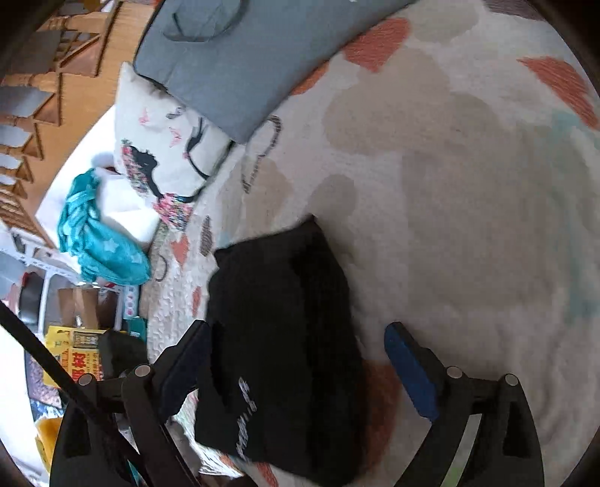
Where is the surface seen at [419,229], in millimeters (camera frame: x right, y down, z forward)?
(63, -14, 106)

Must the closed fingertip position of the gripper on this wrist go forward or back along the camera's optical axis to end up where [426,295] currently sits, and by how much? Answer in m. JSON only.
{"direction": "back", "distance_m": 0.033}

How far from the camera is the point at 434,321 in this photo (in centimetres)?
9.0

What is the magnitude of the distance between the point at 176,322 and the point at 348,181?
510mm

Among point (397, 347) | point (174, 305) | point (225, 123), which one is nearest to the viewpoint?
point (397, 347)

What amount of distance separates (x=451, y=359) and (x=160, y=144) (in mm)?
514

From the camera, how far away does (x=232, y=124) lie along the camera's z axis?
313 mm

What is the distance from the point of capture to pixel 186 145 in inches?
14.03

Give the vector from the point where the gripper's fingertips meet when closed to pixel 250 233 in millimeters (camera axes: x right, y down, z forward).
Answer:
(-53, -63, 124)

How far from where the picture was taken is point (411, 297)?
4.02 inches

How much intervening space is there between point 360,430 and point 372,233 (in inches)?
4.51

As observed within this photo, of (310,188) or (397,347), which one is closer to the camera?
(397,347)

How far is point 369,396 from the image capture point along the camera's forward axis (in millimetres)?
103

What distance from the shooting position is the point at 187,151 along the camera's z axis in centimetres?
36.6

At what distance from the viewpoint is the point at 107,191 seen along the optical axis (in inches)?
22.75

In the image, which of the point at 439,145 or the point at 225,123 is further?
the point at 225,123

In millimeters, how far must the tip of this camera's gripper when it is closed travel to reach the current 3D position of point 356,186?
92

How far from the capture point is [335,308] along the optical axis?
124mm

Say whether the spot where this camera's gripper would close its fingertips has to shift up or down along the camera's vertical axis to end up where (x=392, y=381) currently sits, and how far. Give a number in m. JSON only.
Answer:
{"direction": "down", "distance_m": 0.026}

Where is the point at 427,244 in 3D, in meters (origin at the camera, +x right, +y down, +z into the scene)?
(0.064, -0.006, 0.101)

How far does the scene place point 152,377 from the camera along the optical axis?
0.064 meters

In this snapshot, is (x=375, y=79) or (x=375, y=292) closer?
(x=375, y=292)

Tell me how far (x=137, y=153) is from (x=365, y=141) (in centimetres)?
48.6

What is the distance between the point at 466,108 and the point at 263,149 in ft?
0.799

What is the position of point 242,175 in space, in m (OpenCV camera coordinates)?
(-0.080, -0.121, 0.320)

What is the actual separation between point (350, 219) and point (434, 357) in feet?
0.317

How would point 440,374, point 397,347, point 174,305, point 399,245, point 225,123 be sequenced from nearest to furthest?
point 440,374 < point 397,347 < point 399,245 < point 225,123 < point 174,305
